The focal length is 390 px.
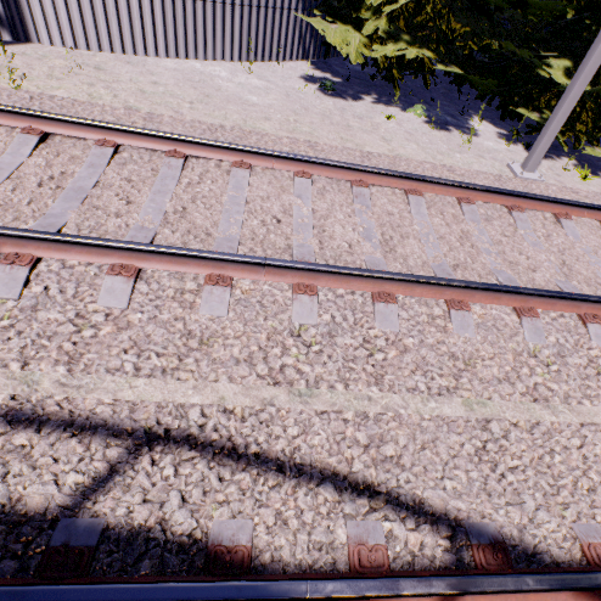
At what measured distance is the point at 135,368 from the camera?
3001mm

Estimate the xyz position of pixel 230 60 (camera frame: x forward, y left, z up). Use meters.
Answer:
(8.20, 1.42, 4.97)

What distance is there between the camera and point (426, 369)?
3.34 metres

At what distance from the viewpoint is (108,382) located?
9.65 ft

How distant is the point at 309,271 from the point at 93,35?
6747mm

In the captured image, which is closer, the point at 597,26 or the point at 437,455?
the point at 437,455

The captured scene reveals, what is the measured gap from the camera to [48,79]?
6.20 meters

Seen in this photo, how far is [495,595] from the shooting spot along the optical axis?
2083 millimetres

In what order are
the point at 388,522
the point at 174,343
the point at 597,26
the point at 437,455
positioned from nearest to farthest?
the point at 388,522
the point at 437,455
the point at 174,343
the point at 597,26

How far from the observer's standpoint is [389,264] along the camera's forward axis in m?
4.12

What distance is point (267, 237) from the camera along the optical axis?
13.6ft

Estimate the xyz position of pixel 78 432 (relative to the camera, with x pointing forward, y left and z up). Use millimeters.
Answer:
(2588, 1395, -836)

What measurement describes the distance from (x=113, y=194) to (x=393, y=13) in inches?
252

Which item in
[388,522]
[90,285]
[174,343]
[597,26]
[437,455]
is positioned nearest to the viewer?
[388,522]

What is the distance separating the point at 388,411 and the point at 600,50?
20.3ft

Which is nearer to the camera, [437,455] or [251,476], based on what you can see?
[251,476]

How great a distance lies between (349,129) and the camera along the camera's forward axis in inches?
269

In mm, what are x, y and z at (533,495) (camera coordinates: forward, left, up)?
(2605, -1636, -1368)

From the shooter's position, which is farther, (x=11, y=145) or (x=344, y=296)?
(x=11, y=145)

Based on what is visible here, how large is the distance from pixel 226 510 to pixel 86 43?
27.1 feet

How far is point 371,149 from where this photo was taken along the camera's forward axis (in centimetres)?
644

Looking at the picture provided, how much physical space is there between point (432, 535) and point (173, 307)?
8.30 feet

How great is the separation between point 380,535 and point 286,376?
1299mm
